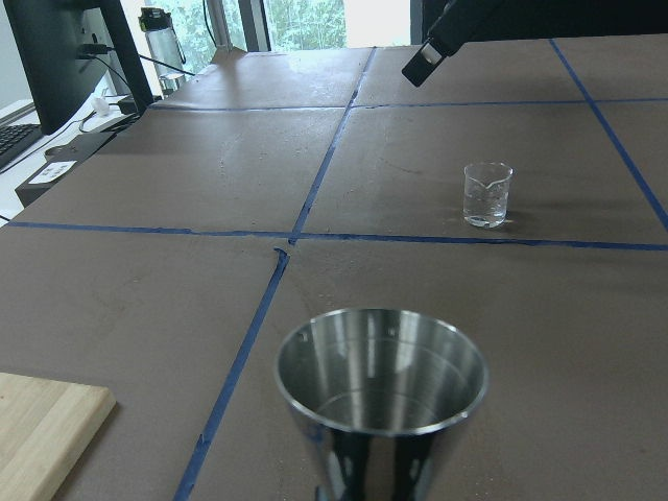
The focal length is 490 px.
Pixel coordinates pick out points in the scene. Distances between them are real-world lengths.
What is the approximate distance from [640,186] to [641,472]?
381mm

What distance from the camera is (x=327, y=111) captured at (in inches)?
33.79

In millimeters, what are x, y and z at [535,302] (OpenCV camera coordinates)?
(181, 44, 436)

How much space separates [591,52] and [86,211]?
3.218 feet

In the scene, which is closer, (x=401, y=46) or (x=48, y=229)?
(x=48, y=229)

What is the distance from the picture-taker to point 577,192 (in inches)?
22.53

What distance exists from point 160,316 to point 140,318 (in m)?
0.020

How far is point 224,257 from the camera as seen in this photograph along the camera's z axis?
53.6cm

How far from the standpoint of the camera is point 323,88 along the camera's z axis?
95.8 centimetres

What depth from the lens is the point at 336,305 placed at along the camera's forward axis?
458 millimetres

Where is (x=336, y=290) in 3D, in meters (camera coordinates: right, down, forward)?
(0.002, 0.037, 0.474)

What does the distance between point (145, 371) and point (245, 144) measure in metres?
0.454

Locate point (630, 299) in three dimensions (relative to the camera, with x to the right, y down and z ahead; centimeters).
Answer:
(26.1, 4.0, 42.7)

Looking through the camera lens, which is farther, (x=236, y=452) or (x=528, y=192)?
(x=528, y=192)

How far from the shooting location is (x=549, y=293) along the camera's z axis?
1.453 feet

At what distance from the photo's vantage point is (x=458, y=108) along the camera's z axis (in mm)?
814

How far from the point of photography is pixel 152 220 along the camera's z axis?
61.4cm

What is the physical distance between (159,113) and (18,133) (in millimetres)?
482

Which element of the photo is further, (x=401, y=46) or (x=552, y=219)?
(x=401, y=46)

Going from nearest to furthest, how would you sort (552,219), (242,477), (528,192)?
(242,477)
(552,219)
(528,192)

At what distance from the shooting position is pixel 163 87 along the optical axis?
1151 millimetres

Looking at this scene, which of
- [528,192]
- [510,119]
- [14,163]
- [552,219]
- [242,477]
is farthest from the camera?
[14,163]

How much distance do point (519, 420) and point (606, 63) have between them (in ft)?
2.775
